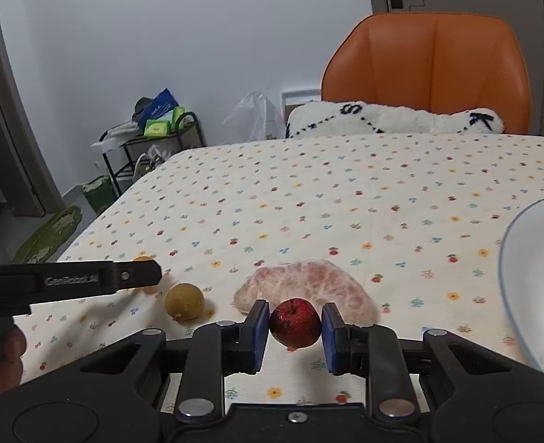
How far into the scene is point <376, 196>, counting from the camera, in millimeters? A rough figure will do. Write numbers in words.
=> Three hundred seven millimetres
Distance between point <302, 313> and point <481, 132> please
(Unit: millimeters) A rough figure will do. Write numbers in words.
=> Five hundred seventy millimetres
How far back from the lens is the red fruit at <295, 322>, in millimeters? A rough figure will do. Write numbers in words.
=> One hundred twenty-eight millimetres
